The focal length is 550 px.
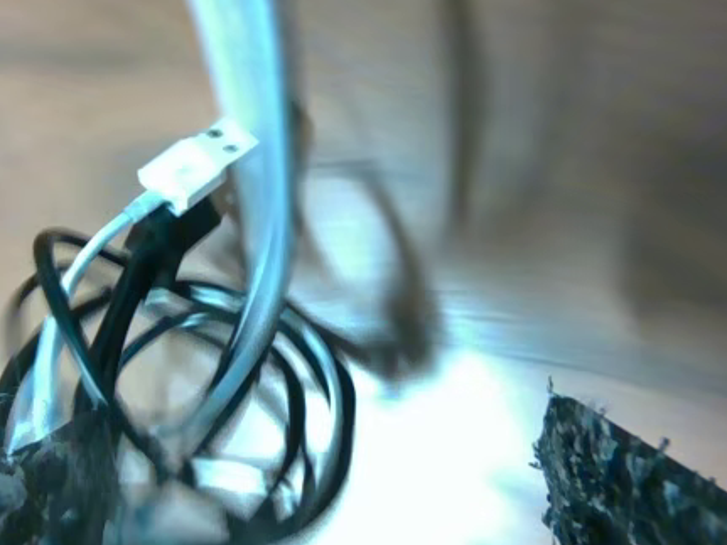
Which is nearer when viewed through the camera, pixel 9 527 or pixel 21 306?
pixel 9 527

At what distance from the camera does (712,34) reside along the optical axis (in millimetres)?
113

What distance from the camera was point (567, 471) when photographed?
8.8 centimetres

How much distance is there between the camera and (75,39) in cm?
17.2

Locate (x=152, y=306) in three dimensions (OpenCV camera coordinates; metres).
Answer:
(-0.067, 0.011, 0.167)

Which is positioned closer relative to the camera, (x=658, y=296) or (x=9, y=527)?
(x=9, y=527)

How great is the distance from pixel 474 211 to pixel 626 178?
0.033m

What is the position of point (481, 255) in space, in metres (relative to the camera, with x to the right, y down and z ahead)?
(0.028, -0.004, 0.136)

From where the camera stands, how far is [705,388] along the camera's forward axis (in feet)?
0.406

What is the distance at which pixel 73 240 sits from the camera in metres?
0.184

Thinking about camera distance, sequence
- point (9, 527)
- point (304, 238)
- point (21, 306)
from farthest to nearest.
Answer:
point (21, 306) > point (304, 238) > point (9, 527)

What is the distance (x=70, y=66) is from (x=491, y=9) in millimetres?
138

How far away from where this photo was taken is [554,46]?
0.123 m

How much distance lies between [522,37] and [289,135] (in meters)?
0.063

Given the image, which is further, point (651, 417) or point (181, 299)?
point (181, 299)

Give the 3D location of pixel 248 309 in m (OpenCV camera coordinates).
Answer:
(-0.034, 0.011, 0.159)

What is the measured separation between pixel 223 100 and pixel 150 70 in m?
0.029

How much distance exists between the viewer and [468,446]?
0.479 ft

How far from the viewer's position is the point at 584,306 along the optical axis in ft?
0.426

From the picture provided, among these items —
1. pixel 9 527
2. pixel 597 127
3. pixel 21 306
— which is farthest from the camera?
pixel 21 306

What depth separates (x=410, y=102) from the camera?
0.136 metres

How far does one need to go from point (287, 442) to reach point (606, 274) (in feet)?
0.330

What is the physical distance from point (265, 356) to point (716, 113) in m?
0.123
